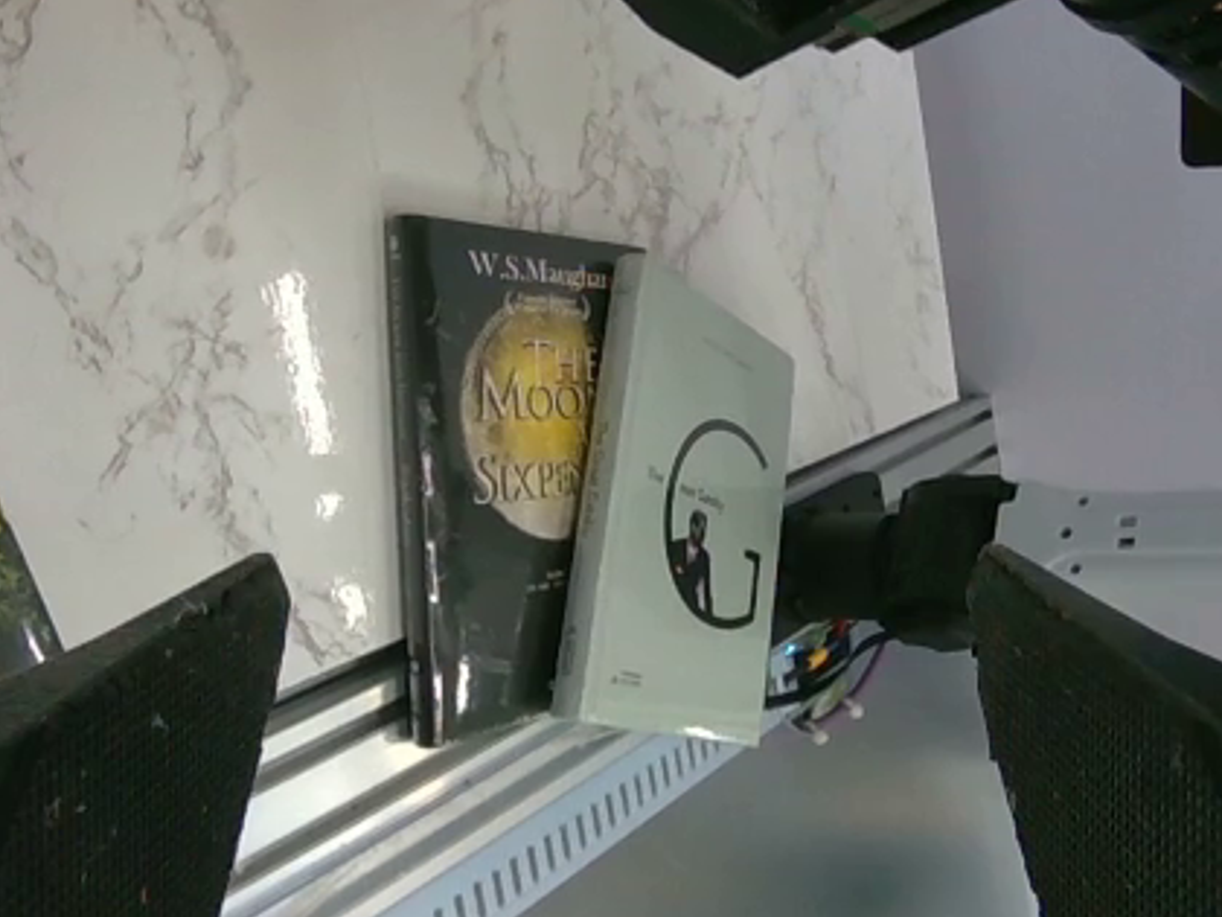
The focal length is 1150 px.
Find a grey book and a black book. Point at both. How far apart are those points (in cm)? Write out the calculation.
Grey book: pixel (664, 650), depth ≈ 53.4 cm
Black book: pixel (496, 310), depth ≈ 49.4 cm
Gap in the image plane ≈ 17.2 cm
Depth gap = 53.4 − 49.4 = 4.0 cm
Distance = √(gap in the image plane² + depth gap²) = √(17.2² + 4.0²) = 17.7 cm
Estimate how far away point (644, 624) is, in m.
0.523
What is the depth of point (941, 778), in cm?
81.7
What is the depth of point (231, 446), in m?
0.418
